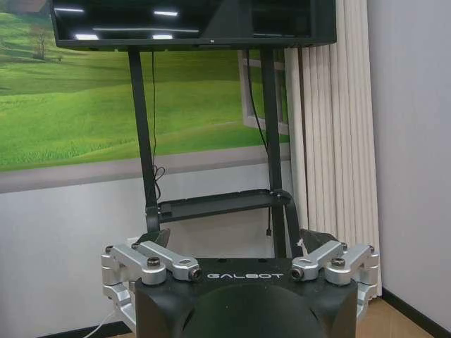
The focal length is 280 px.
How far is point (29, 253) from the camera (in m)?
1.129
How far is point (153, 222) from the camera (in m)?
0.971
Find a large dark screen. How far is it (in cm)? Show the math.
Pixel: (189, 21)
Endpoints: (53, 25), (335, 25)
Size in the image = 335 − 53 = 282 px
Real size ≈ 96.2 cm
Depth = focal length × real size ÷ size in the image = 280 × 96.2 ÷ 282 = 95.5 cm
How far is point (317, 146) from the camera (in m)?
1.165
